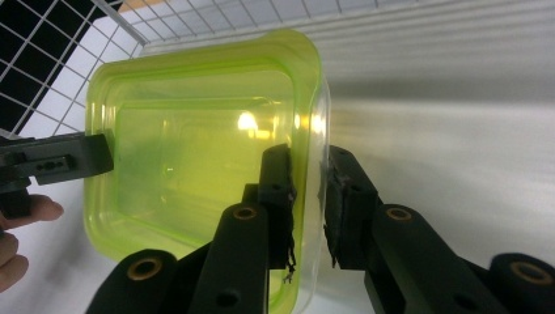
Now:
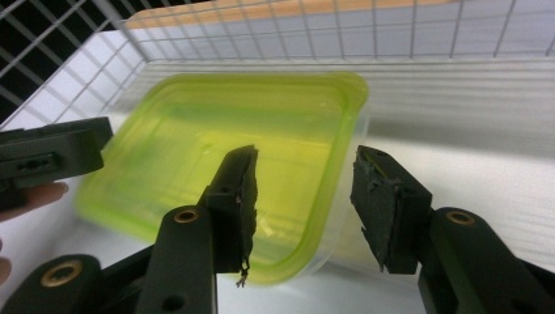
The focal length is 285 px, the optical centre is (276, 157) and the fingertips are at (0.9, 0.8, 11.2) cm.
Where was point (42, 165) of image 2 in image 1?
[57, 166]
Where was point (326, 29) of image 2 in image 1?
out of view
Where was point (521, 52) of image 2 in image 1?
out of view
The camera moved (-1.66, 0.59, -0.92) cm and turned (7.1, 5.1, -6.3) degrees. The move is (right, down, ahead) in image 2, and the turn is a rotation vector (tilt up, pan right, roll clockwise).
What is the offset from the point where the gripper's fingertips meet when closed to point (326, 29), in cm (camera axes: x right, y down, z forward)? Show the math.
In image 1: out of view, so can't triangulate
Depth by eye: about 21.8 cm
Right of the camera = (x - centre x) * depth / focal length = (326 - 276) * 21.8 / 285 = 3.8 cm
Down from the camera = (y - centre y) * depth / focal length = (29 - 157) * 21.8 / 285 = -9.8 cm
Offset = (right, down, depth) - fingertips = (3.8, -9.8, 21.8) - (0.9, 0.8, 11.2) = (2.9, -10.6, 10.6) cm
Between the fingers? no
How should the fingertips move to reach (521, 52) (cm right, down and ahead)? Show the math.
In image 1: out of view, so can't triangulate
Depth by eye: about 17.9 cm
Right of the camera: about 15.6 cm
Down from the camera: about -6.7 cm
Offset = (right, down, depth) - fingertips = (15.6, -6.7, 17.9) - (0.9, 0.8, 11.2) = (14.7, -7.5, 6.7) cm
Between the fingers? no
